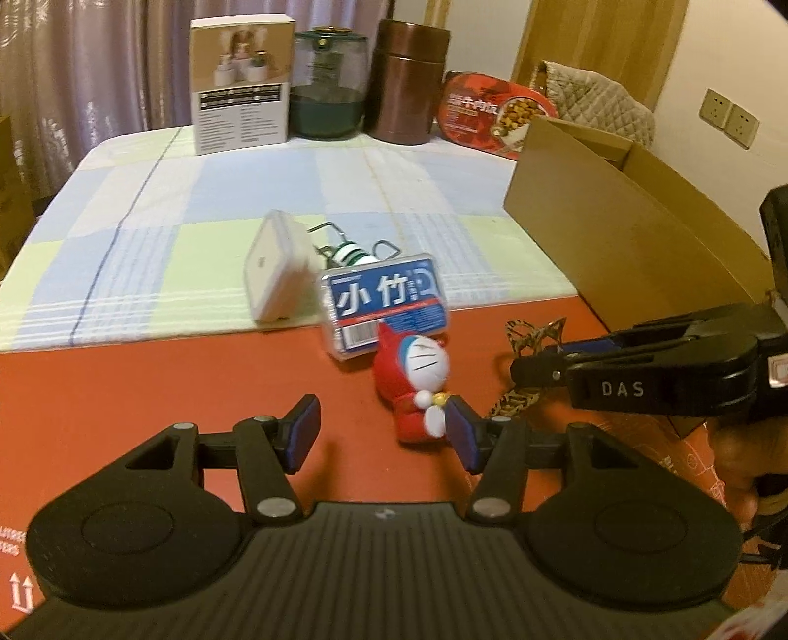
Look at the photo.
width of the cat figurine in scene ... 4.0 cm
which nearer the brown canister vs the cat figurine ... the cat figurine
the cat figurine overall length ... 6.3 cm
